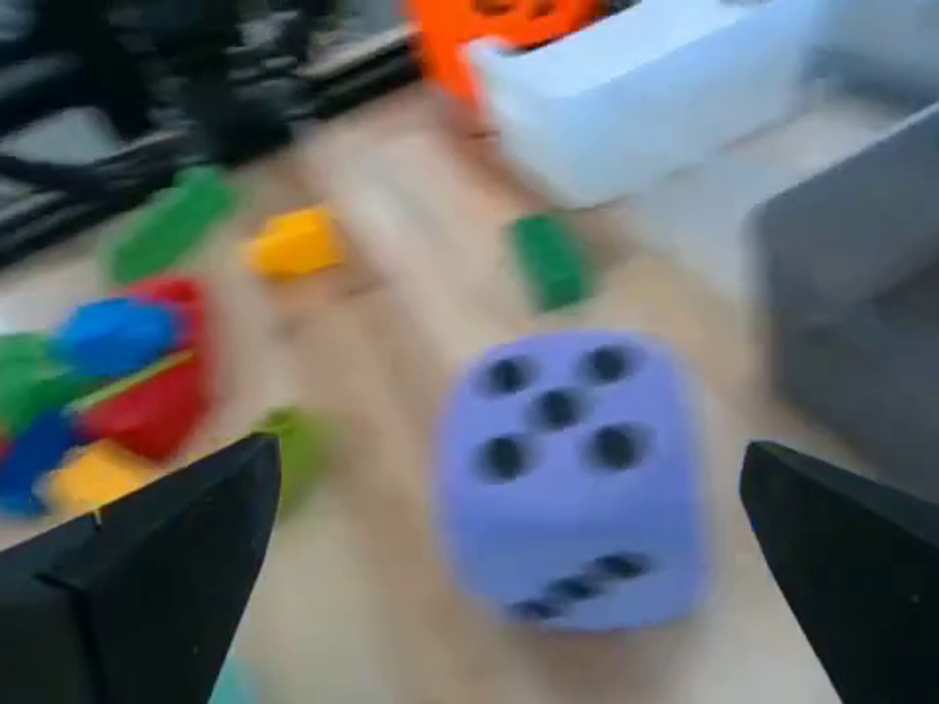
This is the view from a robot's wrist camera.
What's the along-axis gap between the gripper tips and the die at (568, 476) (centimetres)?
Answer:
Still 6.5 cm.
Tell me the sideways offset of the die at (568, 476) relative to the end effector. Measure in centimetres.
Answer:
Probably 2.2 cm right.
